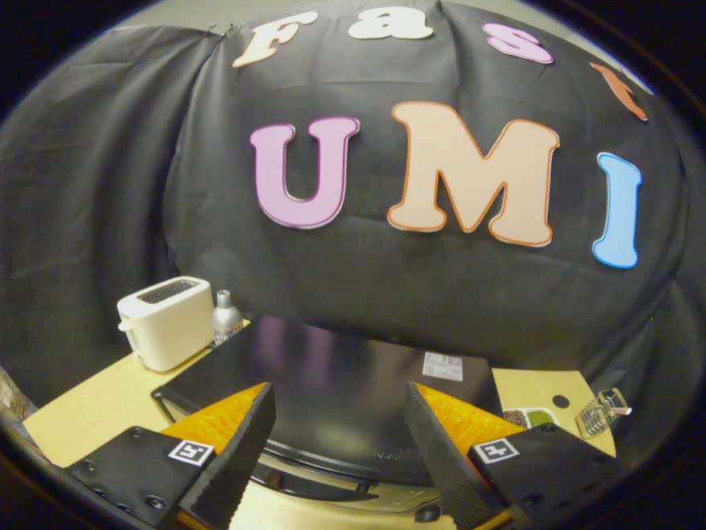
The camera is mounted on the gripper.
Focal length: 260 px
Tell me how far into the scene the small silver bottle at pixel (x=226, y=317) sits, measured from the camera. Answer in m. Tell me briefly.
The small silver bottle at pixel (x=226, y=317) has a depth from the camera of 0.459m.
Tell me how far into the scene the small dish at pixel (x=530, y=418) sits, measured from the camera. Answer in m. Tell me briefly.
The small dish at pixel (x=530, y=418) has a depth from the camera of 0.342m.
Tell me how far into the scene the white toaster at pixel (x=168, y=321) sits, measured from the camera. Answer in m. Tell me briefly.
The white toaster at pixel (x=168, y=321) has a depth from the camera of 0.412m.
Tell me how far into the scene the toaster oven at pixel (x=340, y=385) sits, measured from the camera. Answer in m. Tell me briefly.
The toaster oven at pixel (x=340, y=385) has a depth from the camera of 0.240m.
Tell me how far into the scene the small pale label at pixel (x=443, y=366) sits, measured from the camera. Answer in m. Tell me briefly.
The small pale label at pixel (x=443, y=366) has a depth from the camera of 0.281m.
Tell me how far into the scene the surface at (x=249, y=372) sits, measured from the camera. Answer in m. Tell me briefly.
The surface at (x=249, y=372) has a depth from the camera of 0.241m.
